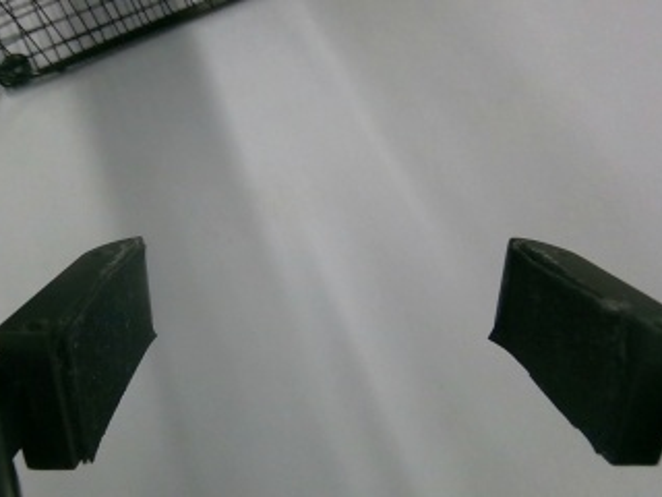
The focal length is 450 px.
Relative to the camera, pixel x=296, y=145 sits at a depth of 0.221 m.
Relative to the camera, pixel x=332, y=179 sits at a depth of 0.217 m.
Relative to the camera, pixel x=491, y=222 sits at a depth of 0.214 m.
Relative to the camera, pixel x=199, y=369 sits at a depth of 0.189 m.
